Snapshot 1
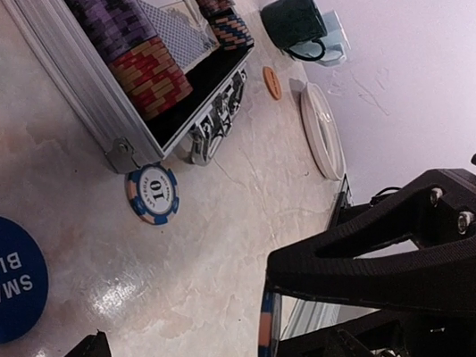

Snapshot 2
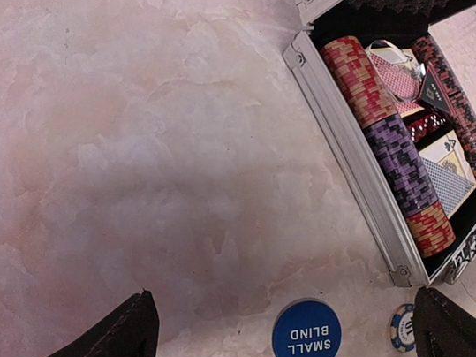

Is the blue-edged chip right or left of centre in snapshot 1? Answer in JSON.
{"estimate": "left"}
